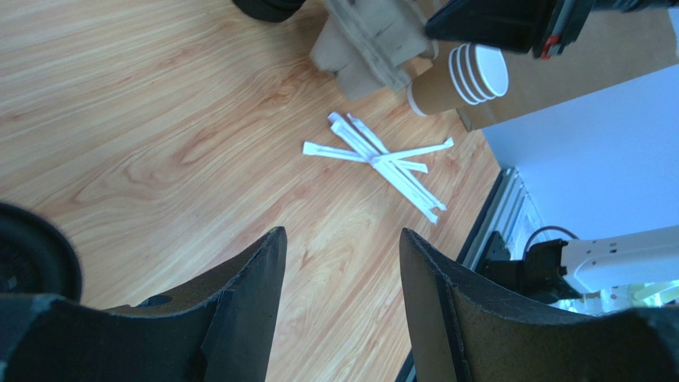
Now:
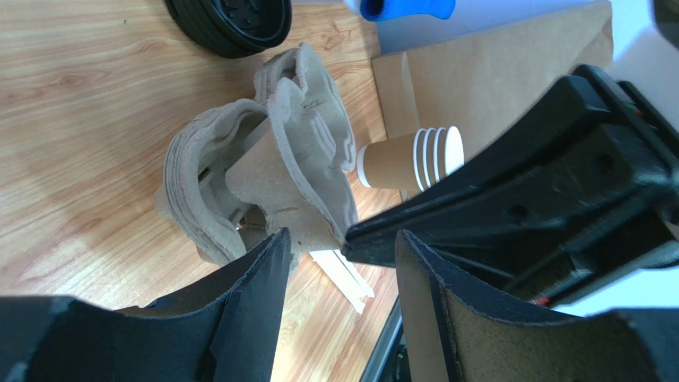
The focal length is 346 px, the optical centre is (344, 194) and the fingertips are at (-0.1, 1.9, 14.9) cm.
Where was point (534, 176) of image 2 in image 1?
out of view
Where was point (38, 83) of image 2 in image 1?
[171, 55]
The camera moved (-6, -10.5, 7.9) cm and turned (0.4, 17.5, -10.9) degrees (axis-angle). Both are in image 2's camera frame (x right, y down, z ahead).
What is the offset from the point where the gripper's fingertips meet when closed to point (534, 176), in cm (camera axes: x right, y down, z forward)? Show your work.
In image 1: out of view, so can't triangulate
Depth ≈ 13.1 cm
Right of the camera = (x - centre x) · depth / focal length = (534 - 344) · 13.1 / 346 = 7.2 cm
Down from the camera = (y - centre y) · depth / focal length = (176 - 194) · 13.1 / 346 = -0.7 cm
Offset = (right, down, depth) - fingertips = (7.2, -0.7, 13.1) - (-0.1, 1.9, 14.9) = (7.3, -2.6, -1.8) cm
Would closing now pinch that exact spot? no
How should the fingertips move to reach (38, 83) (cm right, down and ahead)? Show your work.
In image 1: (171, 55)
Lens distortion: small
With the camera's turn undone = (171, 55) rotated by (-0.4, -17.5, 10.9) degrees = (51, -21)
Disparity in y = -21 - 83 = -104 px
Pixels from centre = -21 - 194 = -215 px
Depth = (focal length · move down - pixels from centre · move ahead) / disparity = (346 · (-10.5) - (-215) · 7.9) / (-104) = (-3633 - (-1698.5)) / (-104) = -1934.5 / (-104) = 18.6 cm
Right of the camera ≈ -16.7 cm
Down from the camera ≈ -6.1 cm
Offset = (right, down, depth) - fingertips = (-16.7, -6.1, 18.6) - (-0.1, 1.9, 14.9) = (-16.6, -8.0, 3.7) cm
Would closing now pinch that exact spot? no
